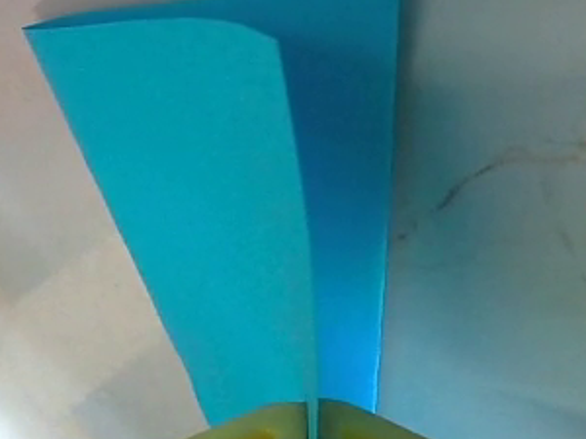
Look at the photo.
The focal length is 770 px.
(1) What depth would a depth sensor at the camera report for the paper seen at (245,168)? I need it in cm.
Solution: 11.1cm.
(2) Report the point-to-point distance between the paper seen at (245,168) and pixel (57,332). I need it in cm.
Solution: 13.8cm.
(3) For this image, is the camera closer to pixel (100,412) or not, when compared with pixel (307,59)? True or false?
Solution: False.
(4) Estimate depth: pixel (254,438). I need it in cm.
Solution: 8.4cm.
